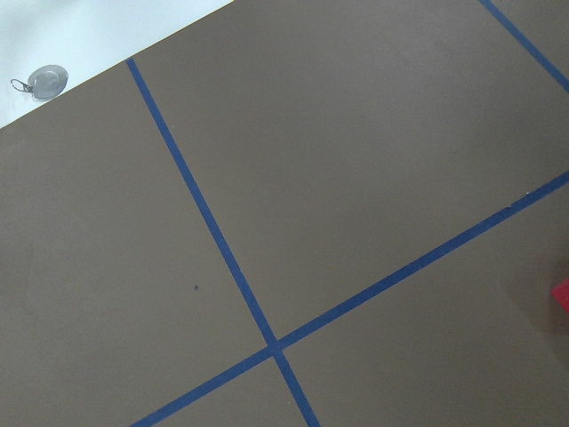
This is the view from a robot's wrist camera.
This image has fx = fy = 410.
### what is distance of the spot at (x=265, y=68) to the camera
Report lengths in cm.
49.7 cm

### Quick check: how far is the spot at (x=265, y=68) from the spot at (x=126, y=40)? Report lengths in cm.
25.9 cm

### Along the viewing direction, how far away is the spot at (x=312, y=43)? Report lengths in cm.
49.8 cm

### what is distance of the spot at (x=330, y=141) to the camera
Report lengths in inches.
18.0 in

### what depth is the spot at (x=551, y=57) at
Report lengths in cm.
45.3 cm

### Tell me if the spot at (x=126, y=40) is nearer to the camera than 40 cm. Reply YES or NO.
NO

